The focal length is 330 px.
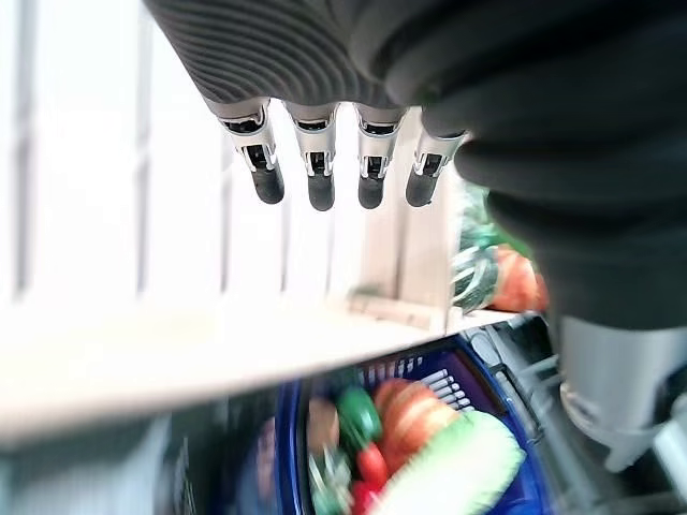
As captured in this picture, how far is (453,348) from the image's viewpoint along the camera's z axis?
69.0 cm

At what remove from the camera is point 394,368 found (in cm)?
64.0

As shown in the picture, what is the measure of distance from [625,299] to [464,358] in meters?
0.631

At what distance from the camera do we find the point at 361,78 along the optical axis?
75 mm

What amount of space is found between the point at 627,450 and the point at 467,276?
352 millimetres

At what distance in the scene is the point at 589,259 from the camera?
0.245 ft

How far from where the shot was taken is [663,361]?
10.6cm

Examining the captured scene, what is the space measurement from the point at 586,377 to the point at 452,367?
0.607 m

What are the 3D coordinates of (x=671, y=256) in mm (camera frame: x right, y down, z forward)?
(68, -4, 71)

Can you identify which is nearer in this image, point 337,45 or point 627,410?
point 337,45

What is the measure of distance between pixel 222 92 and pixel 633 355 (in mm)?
142

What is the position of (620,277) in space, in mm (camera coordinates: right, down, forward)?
(64, 0, 80)

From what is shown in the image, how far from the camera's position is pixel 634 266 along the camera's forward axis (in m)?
0.074

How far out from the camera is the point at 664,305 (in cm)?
8.9

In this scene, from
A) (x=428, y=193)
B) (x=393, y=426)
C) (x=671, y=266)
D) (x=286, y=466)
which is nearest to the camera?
(x=671, y=266)

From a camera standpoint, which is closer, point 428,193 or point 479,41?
point 479,41

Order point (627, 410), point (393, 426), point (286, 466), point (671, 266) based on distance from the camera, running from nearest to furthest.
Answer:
point (671, 266) → point (627, 410) → point (286, 466) → point (393, 426)

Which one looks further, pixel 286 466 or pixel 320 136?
pixel 286 466

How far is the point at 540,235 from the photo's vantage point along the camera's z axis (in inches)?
3.03

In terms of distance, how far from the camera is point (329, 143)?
14.4 centimetres

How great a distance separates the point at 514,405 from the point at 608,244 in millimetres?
740

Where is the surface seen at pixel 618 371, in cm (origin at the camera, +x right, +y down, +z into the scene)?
(9.0, 3.2, 11.3)

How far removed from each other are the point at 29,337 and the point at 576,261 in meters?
0.265
